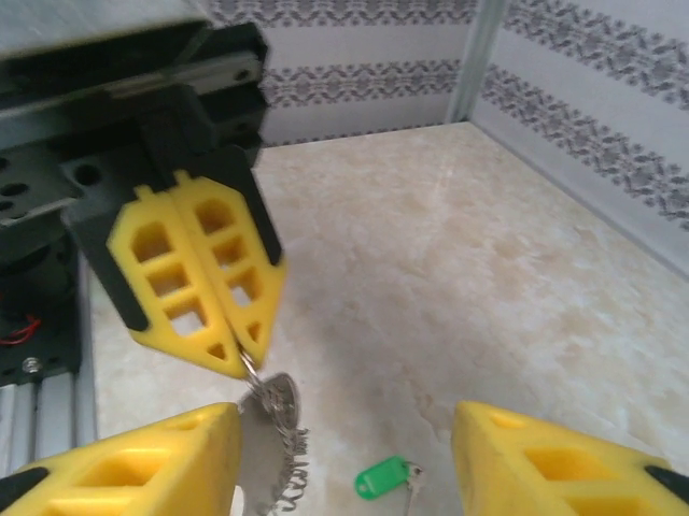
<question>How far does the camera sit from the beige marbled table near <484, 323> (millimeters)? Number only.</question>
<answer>477</answer>
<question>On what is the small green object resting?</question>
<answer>On the beige marbled surface.</answer>
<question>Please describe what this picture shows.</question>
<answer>A robot gripper with yellow fingers holds a thin metallic item above a beige marbled surface, with another pair of yellow fingertips at the bottom edge of the view.</answer>
